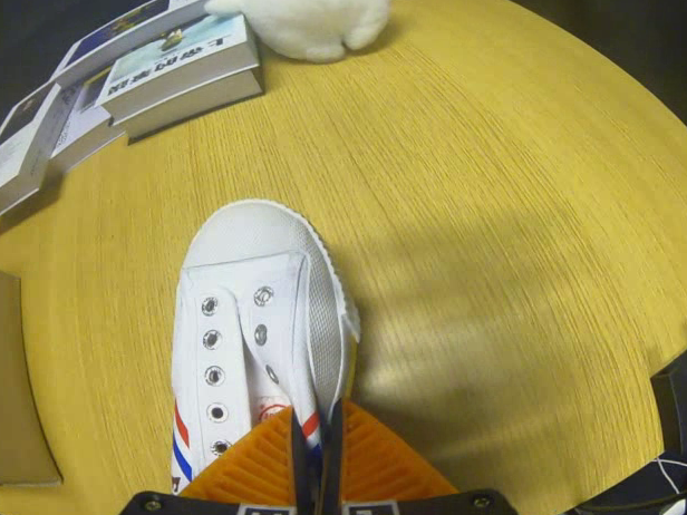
A straight line from the wooden table at <508, 220> to the white canvas sneaker at <251, 320> would be 6.9 inches long.
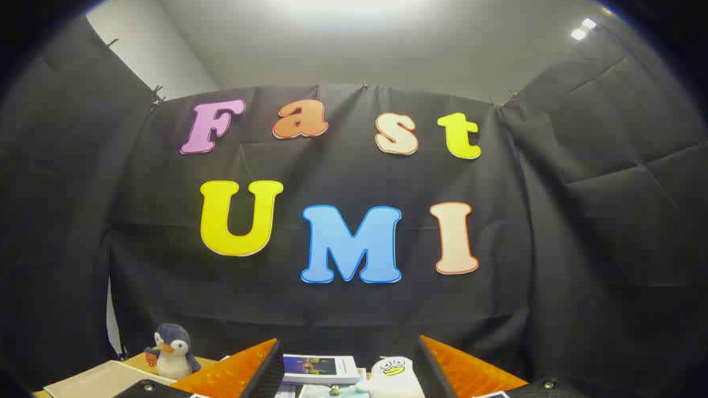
A straight line from point <348, 199> to point <414, 219> would be 10.7 inches long.
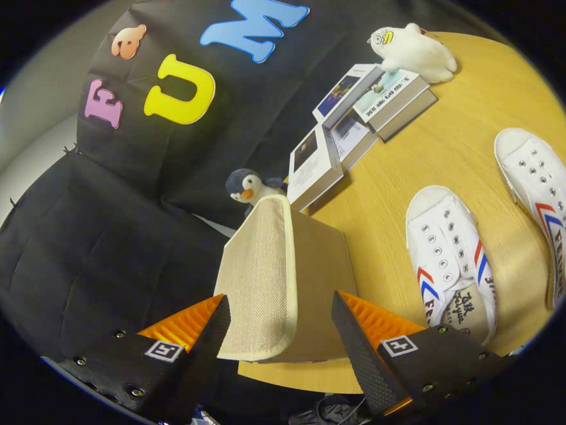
A straight line from the storage box at <321, 283> to point <419, 287> would be 5.2 inches long.
